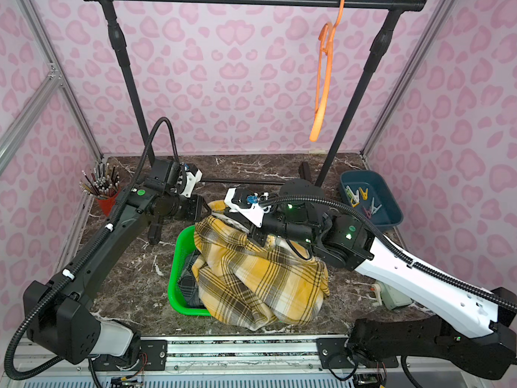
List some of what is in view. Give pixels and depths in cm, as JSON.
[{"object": "aluminium base rail", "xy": [189, 357], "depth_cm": 76.5}]
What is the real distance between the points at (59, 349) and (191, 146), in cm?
92.8
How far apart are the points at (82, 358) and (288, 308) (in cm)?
43.6
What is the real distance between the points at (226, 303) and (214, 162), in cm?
63.3
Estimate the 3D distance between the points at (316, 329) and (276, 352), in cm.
13.0
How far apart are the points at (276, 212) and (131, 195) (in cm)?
28.6
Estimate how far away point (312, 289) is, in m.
0.628
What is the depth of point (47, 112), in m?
0.944
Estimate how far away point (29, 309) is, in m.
0.413
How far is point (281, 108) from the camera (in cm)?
110.2
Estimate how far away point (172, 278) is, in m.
0.798
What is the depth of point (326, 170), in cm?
90.2
